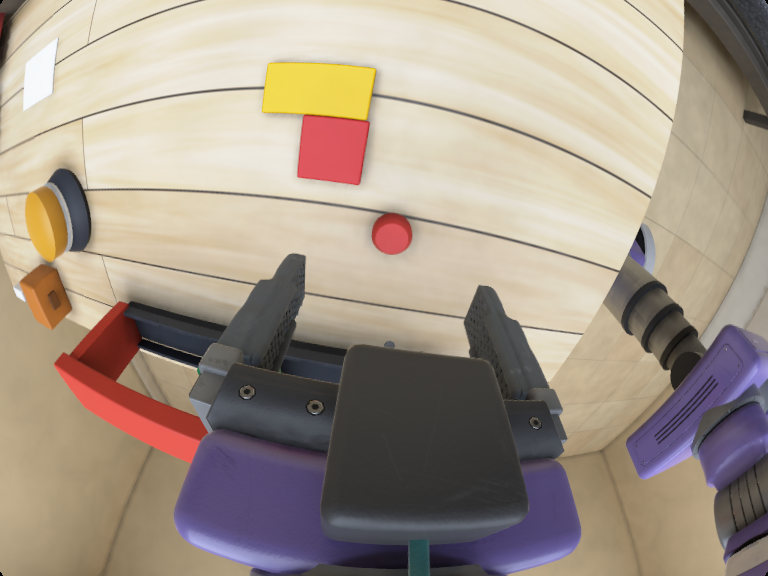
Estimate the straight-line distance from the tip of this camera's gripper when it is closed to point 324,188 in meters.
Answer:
0.131

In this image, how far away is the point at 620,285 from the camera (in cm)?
55.7

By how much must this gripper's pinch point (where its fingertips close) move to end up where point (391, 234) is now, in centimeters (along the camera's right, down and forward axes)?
(0.3, -4.7, 8.2)

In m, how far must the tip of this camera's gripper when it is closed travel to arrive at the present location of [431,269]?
0.129

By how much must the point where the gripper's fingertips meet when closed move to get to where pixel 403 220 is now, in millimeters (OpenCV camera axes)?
(13, -59, 81)

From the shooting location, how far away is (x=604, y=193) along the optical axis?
0.728 ft

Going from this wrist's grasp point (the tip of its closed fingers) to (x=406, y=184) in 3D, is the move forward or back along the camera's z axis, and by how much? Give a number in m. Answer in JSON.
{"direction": "forward", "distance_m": 0.076}

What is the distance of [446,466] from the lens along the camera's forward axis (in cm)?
3.6

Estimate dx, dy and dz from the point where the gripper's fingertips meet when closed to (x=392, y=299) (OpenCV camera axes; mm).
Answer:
(6, 10, 140)

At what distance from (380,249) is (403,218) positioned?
34 mm

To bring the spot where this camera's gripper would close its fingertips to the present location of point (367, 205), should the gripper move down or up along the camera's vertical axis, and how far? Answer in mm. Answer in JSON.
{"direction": "up", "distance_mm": 74}

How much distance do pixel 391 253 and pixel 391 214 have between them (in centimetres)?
3.4

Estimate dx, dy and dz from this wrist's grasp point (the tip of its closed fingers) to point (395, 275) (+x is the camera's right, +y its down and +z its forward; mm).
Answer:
(8, -14, 125)

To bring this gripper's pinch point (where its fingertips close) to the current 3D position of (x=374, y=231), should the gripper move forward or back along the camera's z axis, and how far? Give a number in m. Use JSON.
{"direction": "forward", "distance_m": 0.085}

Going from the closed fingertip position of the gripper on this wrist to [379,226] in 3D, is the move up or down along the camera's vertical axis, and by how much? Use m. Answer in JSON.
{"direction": "up", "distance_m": 0.053}

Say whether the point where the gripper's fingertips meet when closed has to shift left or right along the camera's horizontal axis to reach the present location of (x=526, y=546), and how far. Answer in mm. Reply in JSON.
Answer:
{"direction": "right", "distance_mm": 27}

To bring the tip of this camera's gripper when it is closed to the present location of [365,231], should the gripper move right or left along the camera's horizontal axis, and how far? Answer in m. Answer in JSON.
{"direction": "left", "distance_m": 0.020}

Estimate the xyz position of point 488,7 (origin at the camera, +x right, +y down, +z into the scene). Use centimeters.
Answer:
(8.5, -22.8, 14.3)

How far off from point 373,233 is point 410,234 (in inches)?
1.25

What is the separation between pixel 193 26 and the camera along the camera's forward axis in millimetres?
143
